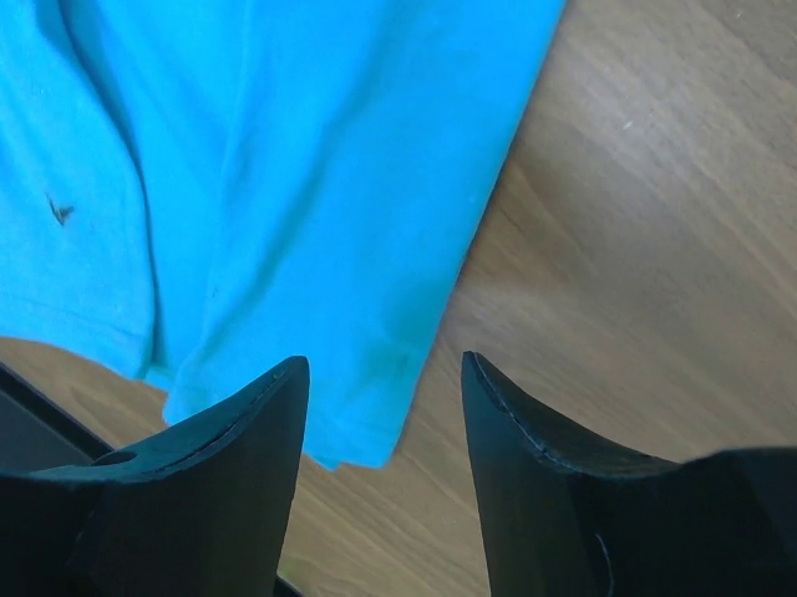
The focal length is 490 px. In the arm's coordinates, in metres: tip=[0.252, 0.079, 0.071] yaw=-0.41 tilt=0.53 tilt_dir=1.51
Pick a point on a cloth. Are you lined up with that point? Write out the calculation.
Cloth: at (247, 183)
Spot straight below the gripper: (409, 311)
Error right in the picture: about -0.060 m
Error up in the picture: about 0.047 m
Picture right, in the arm's axes = (cos(yaw), sin(yaw)) = (cos(-0.41), sin(-0.41)) = (0.917, -0.399)
Picture up, in the arm's axes = (-sin(yaw), cos(yaw)) = (0.399, 0.917)
Move = error right * picture right + error up * picture up = -0.060 * (0.917, -0.399) + 0.047 * (0.399, 0.917) = (-0.036, 0.067) m
New position = tip + move = (0.252, 0.079) + (-0.036, 0.067) = (0.216, 0.146) m
Distance to move = sqrt((-0.036)^2 + 0.067^2) = 0.076 m
Lined up (within 0.02 m)? 0.076 >= 0.02, so no
